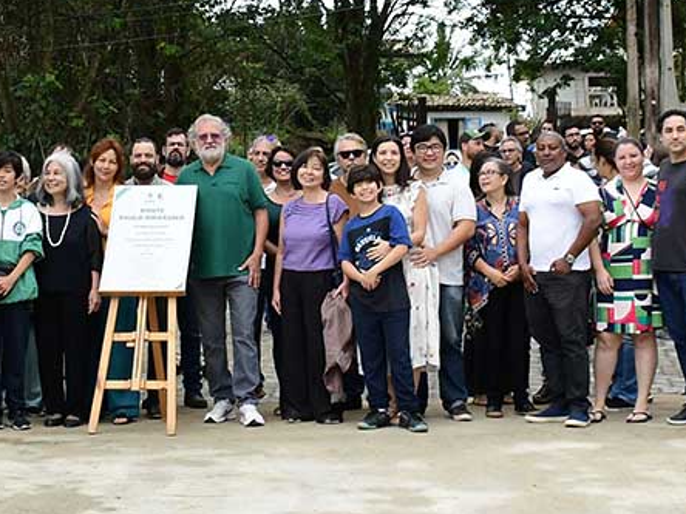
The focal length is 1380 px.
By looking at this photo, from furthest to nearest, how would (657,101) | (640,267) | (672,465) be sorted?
(657,101), (640,267), (672,465)

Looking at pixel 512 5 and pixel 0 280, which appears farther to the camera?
pixel 512 5

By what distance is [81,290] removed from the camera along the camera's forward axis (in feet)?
27.6

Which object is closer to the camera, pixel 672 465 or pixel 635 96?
pixel 672 465

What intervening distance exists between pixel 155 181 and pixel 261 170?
0.89 metres

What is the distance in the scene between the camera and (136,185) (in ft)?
27.1

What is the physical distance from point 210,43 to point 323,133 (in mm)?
4036

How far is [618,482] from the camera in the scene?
21.5 ft

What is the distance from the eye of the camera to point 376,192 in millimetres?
8161

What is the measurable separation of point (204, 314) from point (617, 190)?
8.67ft

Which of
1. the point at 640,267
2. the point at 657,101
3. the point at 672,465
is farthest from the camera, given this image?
the point at 657,101

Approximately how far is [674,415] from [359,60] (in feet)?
59.7

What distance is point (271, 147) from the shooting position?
30.0 ft

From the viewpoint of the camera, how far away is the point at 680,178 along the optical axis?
26.1 ft

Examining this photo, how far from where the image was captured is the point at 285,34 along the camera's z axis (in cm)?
2505

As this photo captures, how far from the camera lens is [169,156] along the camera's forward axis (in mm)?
9601

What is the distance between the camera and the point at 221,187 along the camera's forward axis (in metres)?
8.36

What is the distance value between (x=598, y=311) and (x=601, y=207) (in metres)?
0.70

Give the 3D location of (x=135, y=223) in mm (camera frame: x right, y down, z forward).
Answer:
(-1241, -205, 8220)

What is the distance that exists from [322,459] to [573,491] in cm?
145

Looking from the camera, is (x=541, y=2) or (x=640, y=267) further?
(x=541, y=2)

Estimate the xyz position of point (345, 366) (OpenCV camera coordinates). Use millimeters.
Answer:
(13, 672, 8591)

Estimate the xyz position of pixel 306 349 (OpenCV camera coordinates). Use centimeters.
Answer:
(-22, 56, 851)
